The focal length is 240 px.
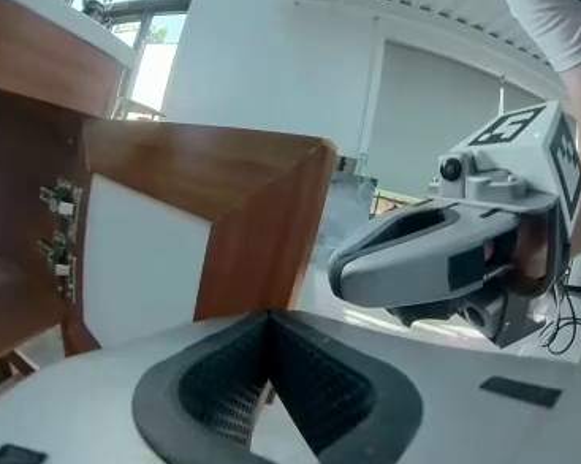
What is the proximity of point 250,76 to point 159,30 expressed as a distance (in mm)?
2126

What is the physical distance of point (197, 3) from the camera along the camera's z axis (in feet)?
7.444

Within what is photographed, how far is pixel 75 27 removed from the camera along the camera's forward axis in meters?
0.132

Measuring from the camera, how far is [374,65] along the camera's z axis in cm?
240.8

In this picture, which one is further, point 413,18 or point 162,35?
point 162,35

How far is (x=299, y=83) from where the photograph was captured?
251.6 cm

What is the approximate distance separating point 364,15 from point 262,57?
1473 mm

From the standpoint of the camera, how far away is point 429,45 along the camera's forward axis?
7.630 ft

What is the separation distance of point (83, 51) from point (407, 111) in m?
3.320

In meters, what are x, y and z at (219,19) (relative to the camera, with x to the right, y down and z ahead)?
(-0.912, -2.823, 2.327)

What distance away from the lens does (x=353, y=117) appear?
2.583 m

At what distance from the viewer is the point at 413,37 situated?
90.90 inches

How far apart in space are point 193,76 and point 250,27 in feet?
3.296

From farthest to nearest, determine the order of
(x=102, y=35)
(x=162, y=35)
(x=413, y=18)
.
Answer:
(x=162, y=35) > (x=413, y=18) > (x=102, y=35)

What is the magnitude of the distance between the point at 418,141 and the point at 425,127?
21.4 centimetres

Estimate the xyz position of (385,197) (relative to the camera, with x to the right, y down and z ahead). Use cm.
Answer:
(118.6, -41.1, 286.0)

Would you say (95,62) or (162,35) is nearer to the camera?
(95,62)

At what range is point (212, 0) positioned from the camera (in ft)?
7.384

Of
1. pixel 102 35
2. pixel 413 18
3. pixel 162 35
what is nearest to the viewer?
pixel 102 35

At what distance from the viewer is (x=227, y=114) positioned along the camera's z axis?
8.684 feet

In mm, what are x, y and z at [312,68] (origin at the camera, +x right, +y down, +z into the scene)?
(307, -1954, 2463)

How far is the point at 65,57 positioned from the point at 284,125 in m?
2.741

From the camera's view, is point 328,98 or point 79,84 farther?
point 328,98
